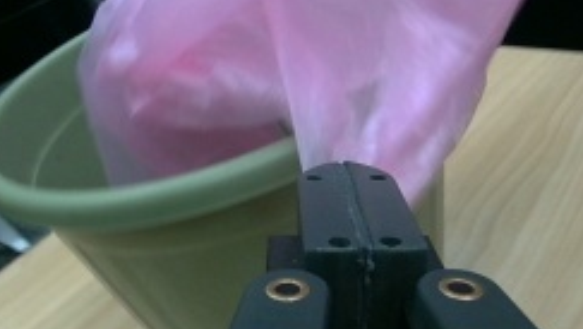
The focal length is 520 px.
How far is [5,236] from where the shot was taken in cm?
171.5

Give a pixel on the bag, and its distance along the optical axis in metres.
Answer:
[308, 22], 0.164 metres

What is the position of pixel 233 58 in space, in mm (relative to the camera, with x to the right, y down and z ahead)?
(-18, -33, 166)

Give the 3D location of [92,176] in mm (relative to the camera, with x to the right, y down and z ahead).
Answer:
(-109, 7, 287)

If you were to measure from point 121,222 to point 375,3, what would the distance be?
10.3cm

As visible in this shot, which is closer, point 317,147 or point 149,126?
point 317,147

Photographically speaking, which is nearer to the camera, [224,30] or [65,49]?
[224,30]

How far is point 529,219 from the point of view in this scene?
14.25 inches

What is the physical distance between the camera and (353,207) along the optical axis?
3.79 inches

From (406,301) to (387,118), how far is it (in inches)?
3.16

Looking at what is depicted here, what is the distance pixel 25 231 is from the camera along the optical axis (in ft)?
5.747

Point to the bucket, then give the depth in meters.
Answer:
[140,226], 0.149 meters

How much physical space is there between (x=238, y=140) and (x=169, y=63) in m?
0.032

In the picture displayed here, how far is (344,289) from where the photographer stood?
8.3 centimetres

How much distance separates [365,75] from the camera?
161 mm

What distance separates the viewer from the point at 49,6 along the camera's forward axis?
195.0 cm

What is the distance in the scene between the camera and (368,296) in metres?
0.083

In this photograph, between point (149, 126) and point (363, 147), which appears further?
point (149, 126)

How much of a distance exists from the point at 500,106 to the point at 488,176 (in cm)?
10.2
